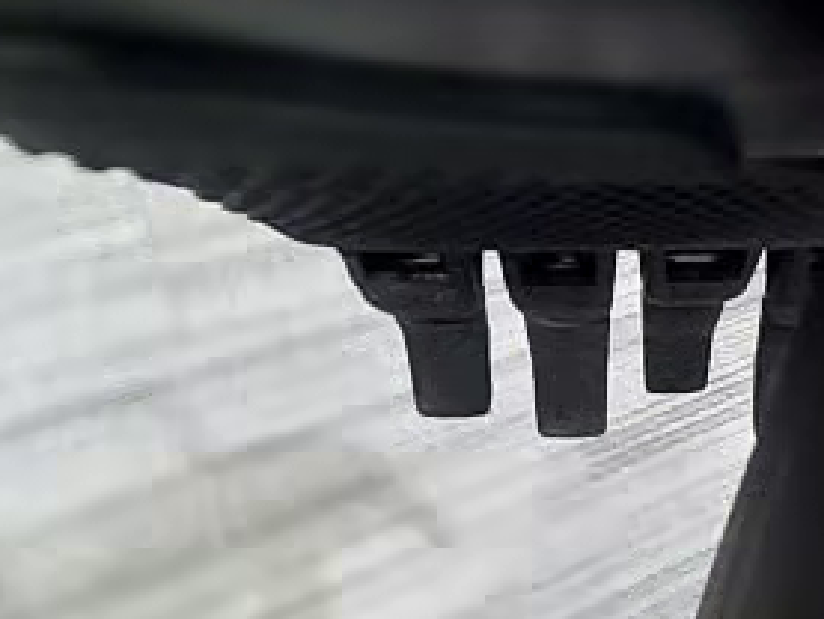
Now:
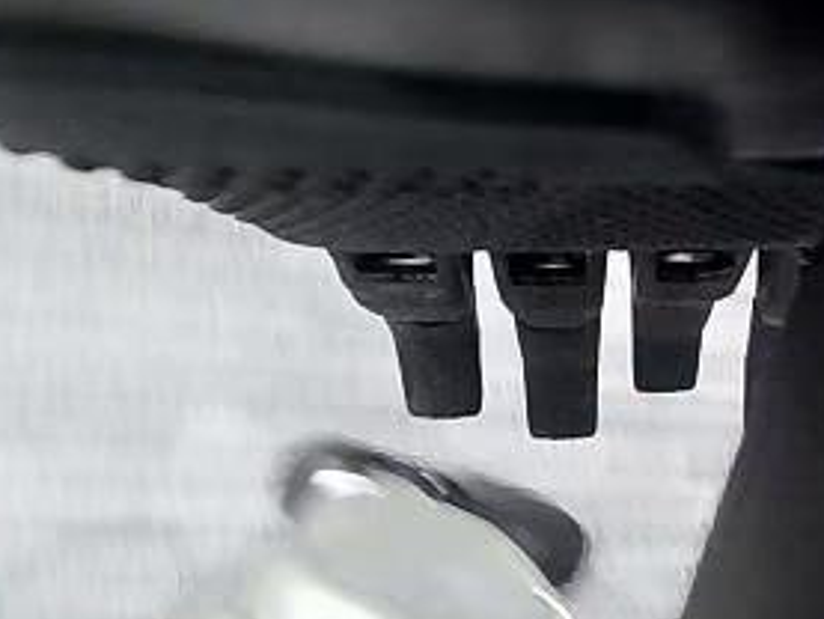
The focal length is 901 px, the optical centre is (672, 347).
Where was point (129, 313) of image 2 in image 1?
out of view
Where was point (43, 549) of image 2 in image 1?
out of view
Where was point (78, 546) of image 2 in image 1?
out of view
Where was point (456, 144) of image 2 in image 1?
on the gripper
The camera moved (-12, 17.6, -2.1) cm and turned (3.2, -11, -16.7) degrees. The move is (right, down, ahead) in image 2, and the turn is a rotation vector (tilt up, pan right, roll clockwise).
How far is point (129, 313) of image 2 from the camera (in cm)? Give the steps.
Same point in image 1: out of view, so can't triangulate
Depth by eye: about 56.7 cm
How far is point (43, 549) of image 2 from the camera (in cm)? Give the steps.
Same point in image 1: out of view, so can't triangulate
Depth by eye: about 53.9 cm
